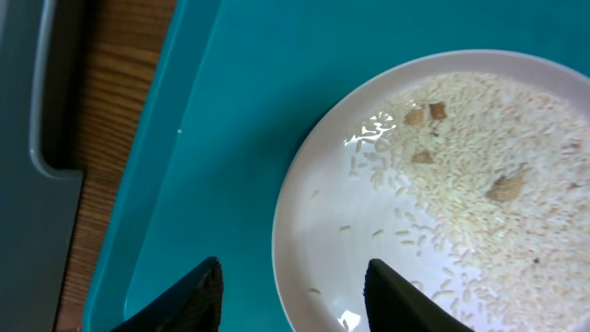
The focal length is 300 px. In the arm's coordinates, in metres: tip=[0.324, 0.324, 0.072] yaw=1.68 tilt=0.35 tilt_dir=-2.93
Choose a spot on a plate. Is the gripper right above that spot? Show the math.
Plate: pixel (338, 229)
Going straight down, the gripper lands at: (297, 218)
Error right in the picture: about 0.023 m
Error up in the picture: about -0.005 m
Picture right, in the arm's axes = (cos(yaw), sin(yaw)) = (cos(1.68), sin(1.68)) = (-0.109, 0.994)
Picture up, in the arm's axes = (-sin(yaw), cos(yaw)) = (-0.994, -0.109)
Move = error right * picture right + error up * picture up = 0.023 * (-0.109, 0.994) + (-0.005) * (-0.994, -0.109) = (0.002, 0.023) m
Target = tip + move = (0.324, 0.324) + (0.002, 0.023) = (0.326, 0.347) m
Length of the move = sqrt(0.002^2 + 0.023^2) = 0.023 m
Lined up (within 0.02 m)? 0.023 >= 0.02, so no
